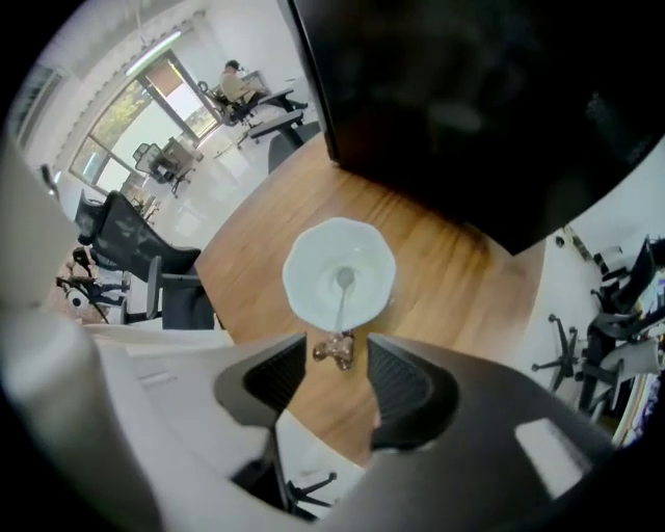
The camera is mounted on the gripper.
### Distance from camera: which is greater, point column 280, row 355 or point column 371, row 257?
Point column 371, row 257.

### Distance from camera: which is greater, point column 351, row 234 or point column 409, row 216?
Point column 409, row 216.

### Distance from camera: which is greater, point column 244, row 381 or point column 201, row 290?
Point column 201, row 290.

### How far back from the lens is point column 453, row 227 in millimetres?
About 213 mm.

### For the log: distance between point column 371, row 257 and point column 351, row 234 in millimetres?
About 31 mm.

